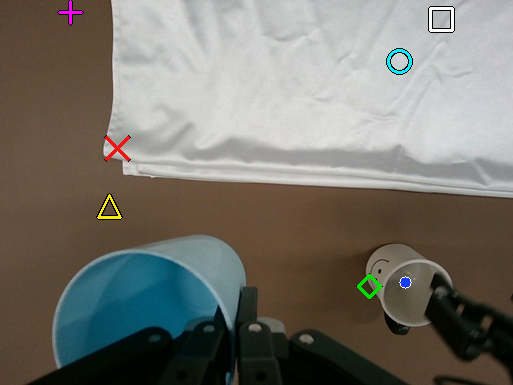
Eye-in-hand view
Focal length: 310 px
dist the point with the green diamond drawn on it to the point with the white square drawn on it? 40.5 centimeters.
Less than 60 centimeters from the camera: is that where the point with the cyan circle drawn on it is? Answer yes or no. Yes.
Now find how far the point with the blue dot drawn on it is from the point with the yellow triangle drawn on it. 48.5 centimeters.
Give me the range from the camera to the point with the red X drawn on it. 47.2 centimeters.
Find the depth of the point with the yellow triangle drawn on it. 49.9 centimeters.
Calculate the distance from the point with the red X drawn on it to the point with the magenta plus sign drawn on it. 20.7 centimeters.
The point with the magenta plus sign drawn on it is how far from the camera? 45.6 centimeters.
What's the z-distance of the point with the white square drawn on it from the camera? 43.1 centimeters.
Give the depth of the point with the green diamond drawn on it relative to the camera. 49.7 centimeters.
